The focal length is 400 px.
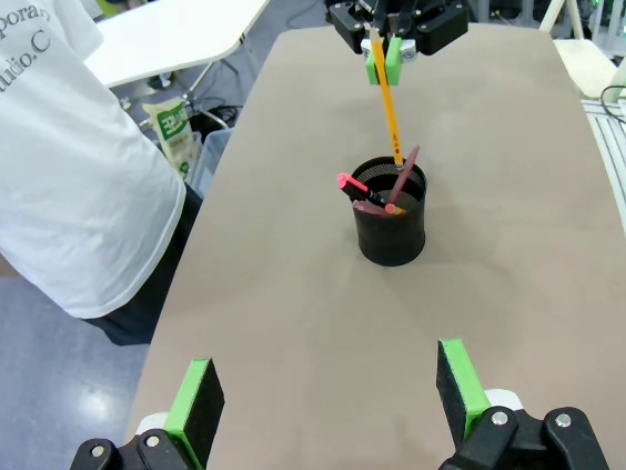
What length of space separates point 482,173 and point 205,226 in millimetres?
396

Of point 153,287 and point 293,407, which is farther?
point 153,287

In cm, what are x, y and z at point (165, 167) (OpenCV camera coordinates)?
(-27.3, -12.7, 70.9)

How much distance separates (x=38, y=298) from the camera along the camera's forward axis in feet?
6.213

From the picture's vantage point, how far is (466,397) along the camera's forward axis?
4.00 inches

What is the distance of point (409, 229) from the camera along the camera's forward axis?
0.417m

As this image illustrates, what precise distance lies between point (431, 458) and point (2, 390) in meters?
2.300

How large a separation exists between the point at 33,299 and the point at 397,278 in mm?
2249

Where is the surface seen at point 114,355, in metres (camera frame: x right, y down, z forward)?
(-0.886, 0.527, 1.592)

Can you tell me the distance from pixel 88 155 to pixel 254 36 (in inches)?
109.49

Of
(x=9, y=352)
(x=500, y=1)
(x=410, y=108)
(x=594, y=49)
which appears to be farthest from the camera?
(x=500, y=1)

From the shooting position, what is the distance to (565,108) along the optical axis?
55.3cm

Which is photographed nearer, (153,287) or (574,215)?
(574,215)

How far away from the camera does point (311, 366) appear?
42.3cm

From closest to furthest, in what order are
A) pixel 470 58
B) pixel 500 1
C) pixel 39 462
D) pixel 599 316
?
pixel 599 316 < pixel 470 58 < pixel 39 462 < pixel 500 1

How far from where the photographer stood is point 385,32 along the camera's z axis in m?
0.333

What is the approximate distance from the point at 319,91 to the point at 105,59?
833 millimetres

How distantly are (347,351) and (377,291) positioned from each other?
0.078 metres

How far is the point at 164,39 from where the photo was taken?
1.023 metres

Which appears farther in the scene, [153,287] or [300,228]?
[153,287]

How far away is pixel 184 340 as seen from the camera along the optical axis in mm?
473

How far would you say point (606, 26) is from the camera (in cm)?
190.8

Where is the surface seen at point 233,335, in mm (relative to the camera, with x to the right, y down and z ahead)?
(-95, 119, 464)
